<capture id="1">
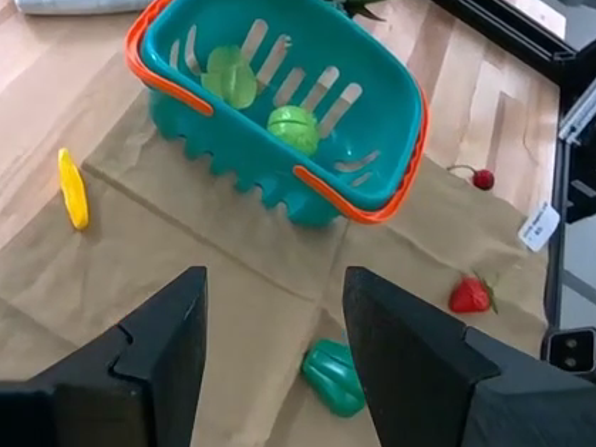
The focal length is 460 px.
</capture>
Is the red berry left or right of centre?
Right.
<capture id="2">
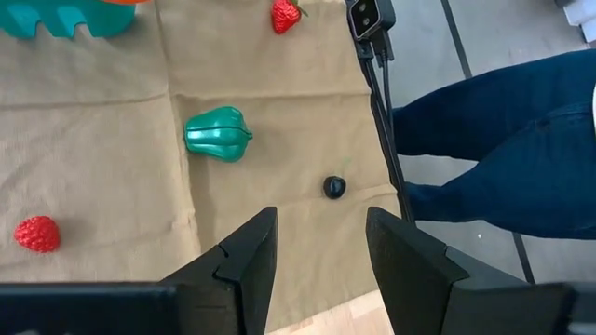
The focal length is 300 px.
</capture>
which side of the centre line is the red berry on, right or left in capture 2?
Left.
